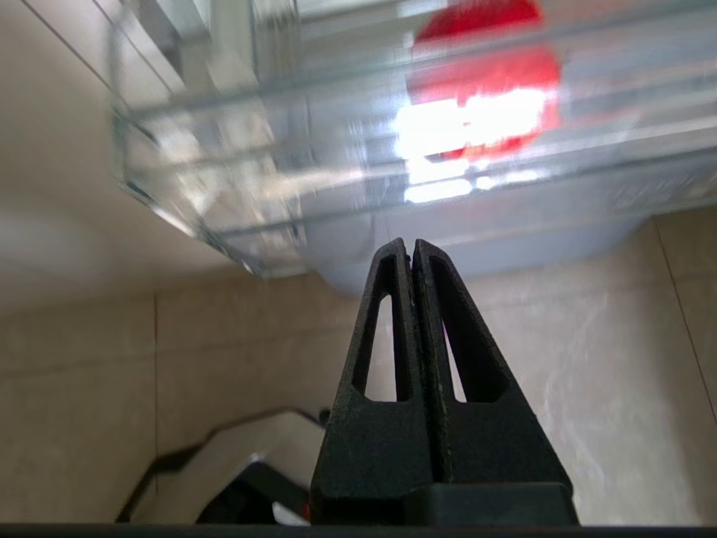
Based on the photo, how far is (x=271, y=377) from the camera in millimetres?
1153

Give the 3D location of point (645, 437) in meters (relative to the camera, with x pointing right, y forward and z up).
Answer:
(0.607, 0.997, -0.357)

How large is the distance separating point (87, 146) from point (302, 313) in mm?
670

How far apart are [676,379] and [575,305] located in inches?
10.11

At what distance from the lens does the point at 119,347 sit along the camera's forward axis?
1.243m

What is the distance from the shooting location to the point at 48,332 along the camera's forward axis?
1277 millimetres

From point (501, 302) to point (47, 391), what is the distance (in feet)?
3.850

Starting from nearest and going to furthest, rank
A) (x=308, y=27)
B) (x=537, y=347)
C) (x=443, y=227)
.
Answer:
1. (x=308, y=27)
2. (x=443, y=227)
3. (x=537, y=347)

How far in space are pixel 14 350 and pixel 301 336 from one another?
798mm

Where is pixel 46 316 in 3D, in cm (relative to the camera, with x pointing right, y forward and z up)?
(-82.9, 128.9, -12.6)

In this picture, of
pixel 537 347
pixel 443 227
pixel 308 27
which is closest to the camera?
pixel 308 27

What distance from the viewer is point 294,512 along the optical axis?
2.677ft

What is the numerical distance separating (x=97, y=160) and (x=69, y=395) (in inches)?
34.54

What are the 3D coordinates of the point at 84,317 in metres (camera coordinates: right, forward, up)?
(-0.715, 1.266, -0.126)

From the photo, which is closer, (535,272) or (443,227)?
(443,227)

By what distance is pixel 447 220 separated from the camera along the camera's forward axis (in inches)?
28.86

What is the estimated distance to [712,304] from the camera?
1047 mm

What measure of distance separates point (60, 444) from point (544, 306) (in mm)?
1235

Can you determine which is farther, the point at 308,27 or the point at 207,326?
the point at 207,326

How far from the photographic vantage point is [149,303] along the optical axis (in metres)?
1.249

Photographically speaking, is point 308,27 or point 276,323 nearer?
point 308,27

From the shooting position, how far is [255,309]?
1197 millimetres

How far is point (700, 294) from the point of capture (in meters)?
1.056
